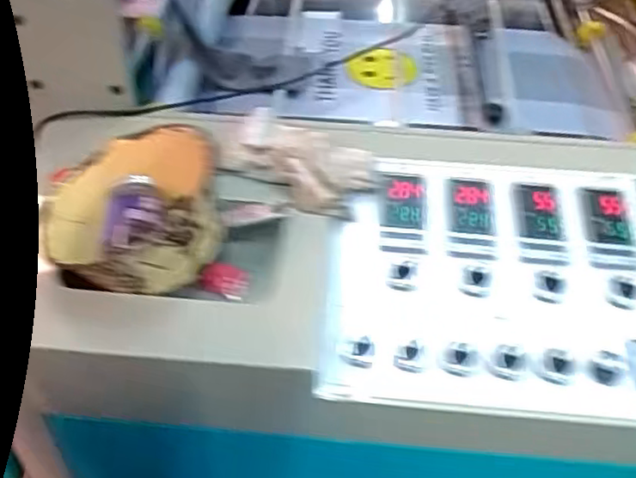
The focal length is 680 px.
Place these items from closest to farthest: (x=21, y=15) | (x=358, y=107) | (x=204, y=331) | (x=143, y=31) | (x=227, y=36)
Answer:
(x=204, y=331)
(x=21, y=15)
(x=143, y=31)
(x=358, y=107)
(x=227, y=36)

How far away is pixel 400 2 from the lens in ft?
4.221

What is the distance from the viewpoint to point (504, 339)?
0.574 m

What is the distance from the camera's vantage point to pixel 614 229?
656mm

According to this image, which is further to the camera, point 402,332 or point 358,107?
point 358,107

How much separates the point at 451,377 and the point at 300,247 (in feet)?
0.591

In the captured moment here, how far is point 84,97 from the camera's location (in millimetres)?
742

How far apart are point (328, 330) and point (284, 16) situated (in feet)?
2.496

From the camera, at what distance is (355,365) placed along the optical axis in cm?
56.3

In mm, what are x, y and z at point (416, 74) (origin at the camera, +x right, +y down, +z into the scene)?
(155, -259, 1063)

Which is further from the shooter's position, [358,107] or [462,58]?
[462,58]

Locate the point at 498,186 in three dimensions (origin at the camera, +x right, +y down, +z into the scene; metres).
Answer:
(0.181, -0.052, 0.680)

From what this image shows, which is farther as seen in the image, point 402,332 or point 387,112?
point 387,112

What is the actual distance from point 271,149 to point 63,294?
24.4cm

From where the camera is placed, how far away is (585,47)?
1.207 meters

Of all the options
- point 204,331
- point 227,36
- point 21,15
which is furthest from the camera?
point 227,36

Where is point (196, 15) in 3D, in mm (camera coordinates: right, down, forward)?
(-175, -322, 972)

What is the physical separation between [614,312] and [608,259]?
6.1 centimetres

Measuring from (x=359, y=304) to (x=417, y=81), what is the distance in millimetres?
557

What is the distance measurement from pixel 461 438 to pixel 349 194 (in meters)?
0.248

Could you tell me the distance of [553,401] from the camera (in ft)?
1.809

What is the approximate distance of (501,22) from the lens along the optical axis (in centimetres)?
117.2

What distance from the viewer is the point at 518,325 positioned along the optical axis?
591 millimetres
